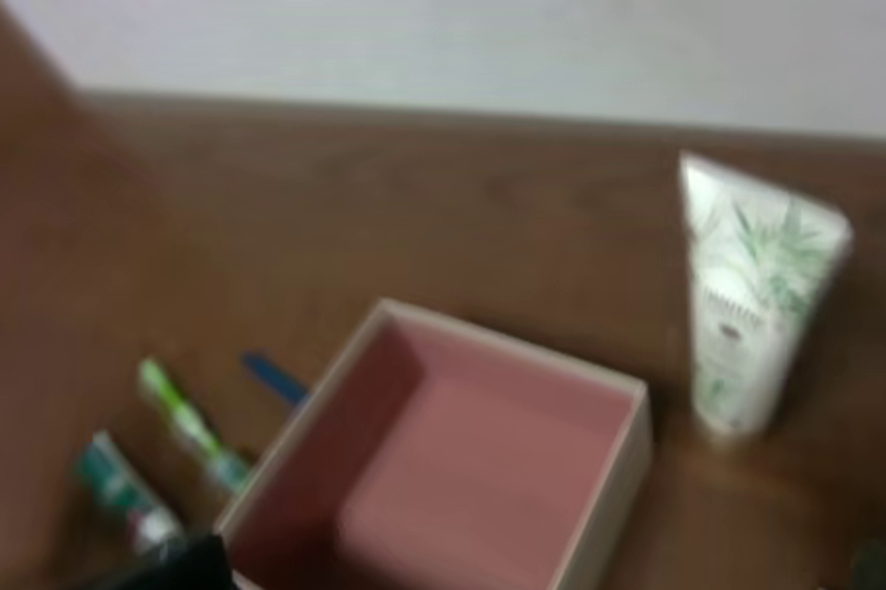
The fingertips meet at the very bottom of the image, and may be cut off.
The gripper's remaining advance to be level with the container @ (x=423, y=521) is 0.277 meters.
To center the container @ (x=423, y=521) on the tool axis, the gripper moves 0.074 meters to the left and 0.215 meters down.
